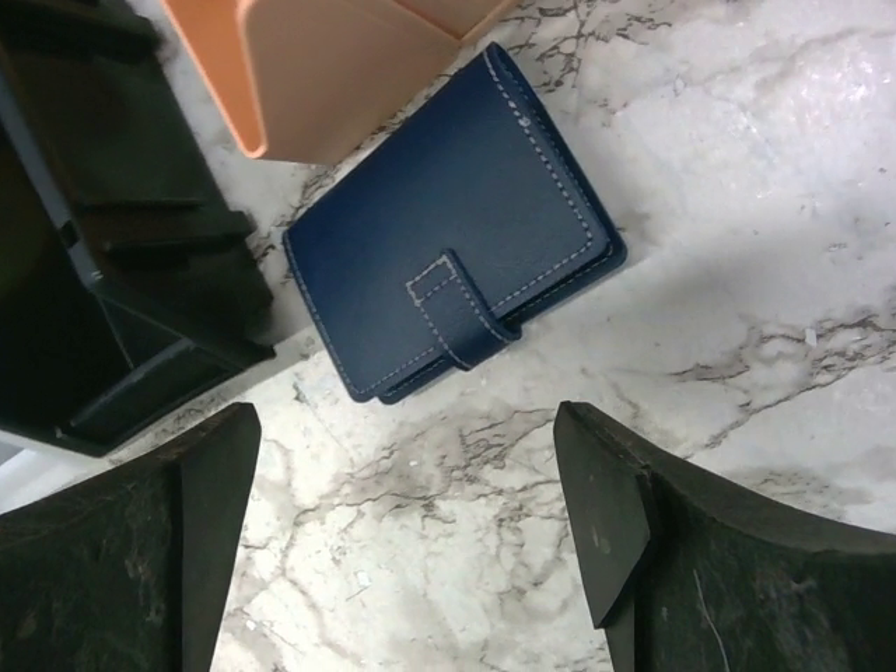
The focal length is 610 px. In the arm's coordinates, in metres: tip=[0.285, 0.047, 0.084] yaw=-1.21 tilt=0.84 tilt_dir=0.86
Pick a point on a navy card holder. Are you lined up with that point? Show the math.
Navy card holder: pixel (454, 303)
Where the gripper would land, going straight down: (510, 363)
Offset right in the image ≈ -0.008 m
Offset up in the image ≈ 0.023 m
Image right, in the arm's axes = (cos(yaw), sin(yaw)) = (cos(-1.21), sin(-1.21)) = (0.353, -0.936)
Image up, in the arm's axes = (-sin(yaw), cos(yaw)) = (0.936, 0.353)
Move = offset right · image right + offset up · image up = -0.008 · (0.353, -0.936) + 0.023 · (0.936, 0.353) = (0.019, 0.016) m
Goal = tip + move = (0.285, 0.047) + (0.019, 0.016) = (0.304, 0.063) m
Distance to move = √(0.019² + 0.016²) = 0.025 m
Lined up (within 0.02 m)? 0.025 ≥ 0.02, so no
